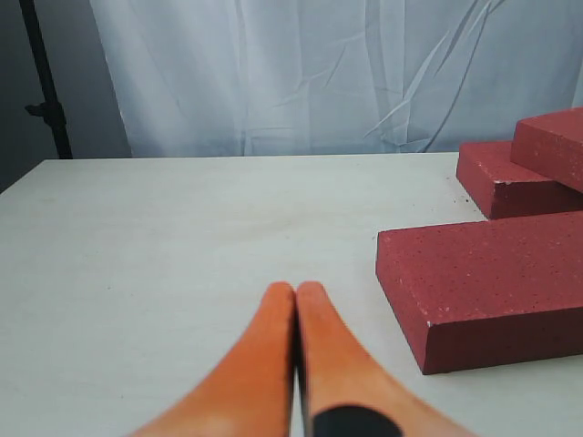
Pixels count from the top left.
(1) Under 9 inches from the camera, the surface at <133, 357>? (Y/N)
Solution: N
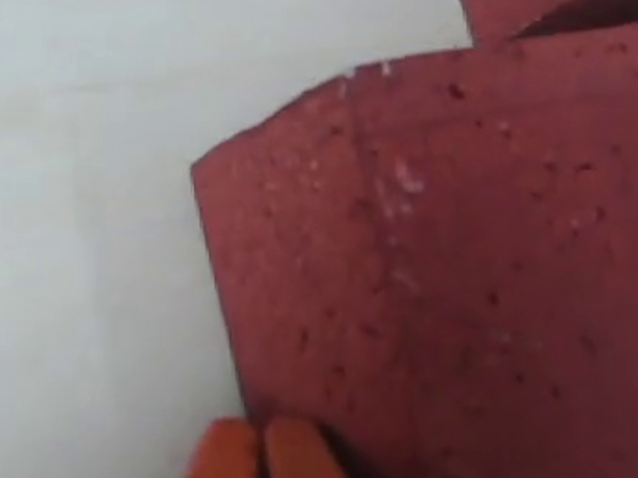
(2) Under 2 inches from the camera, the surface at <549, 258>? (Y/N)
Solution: N
